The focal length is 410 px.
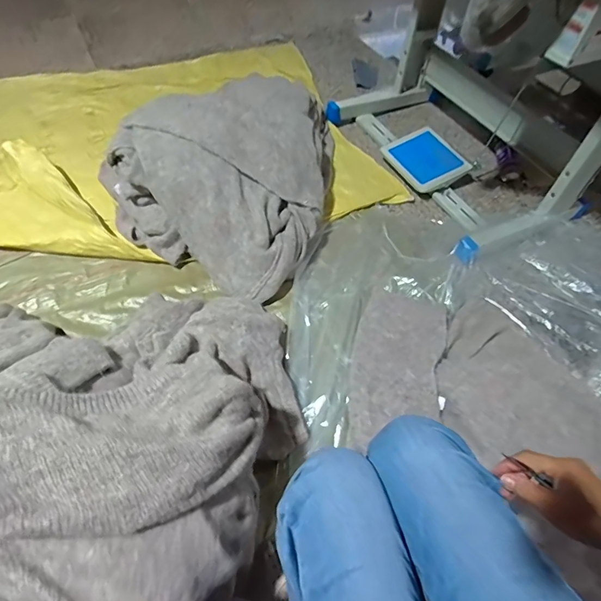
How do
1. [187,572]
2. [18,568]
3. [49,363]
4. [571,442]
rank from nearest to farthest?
1. [18,568]
2. [187,572]
3. [49,363]
4. [571,442]

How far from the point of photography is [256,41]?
1764 mm

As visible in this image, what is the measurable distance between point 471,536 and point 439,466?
0.07m

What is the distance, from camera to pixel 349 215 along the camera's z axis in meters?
1.24

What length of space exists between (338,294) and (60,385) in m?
0.66

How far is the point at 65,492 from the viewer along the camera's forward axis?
0.48 meters

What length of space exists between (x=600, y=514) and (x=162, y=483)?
484 mm

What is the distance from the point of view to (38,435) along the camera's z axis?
0.50 metres

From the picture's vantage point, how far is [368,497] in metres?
0.47

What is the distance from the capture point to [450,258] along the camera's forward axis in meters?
1.11

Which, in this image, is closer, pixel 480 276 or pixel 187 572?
pixel 187 572

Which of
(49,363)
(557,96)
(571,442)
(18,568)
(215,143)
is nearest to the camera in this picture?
(18,568)

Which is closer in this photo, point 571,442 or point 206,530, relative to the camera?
point 206,530

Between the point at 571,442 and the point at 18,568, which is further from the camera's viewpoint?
the point at 571,442

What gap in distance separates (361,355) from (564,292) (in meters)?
0.57

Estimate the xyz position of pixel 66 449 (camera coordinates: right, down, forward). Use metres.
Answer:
(-0.285, 0.182, 0.503)

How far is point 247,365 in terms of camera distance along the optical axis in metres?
0.89

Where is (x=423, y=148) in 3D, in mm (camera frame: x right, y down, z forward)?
(395, -490, 1328)

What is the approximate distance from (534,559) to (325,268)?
80.7cm

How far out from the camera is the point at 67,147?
1.42 m

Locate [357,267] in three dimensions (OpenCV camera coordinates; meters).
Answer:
(0.156, -0.092, 1.131)

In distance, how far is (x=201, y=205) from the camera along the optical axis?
3.316 feet

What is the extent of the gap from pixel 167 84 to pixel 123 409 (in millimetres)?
1431
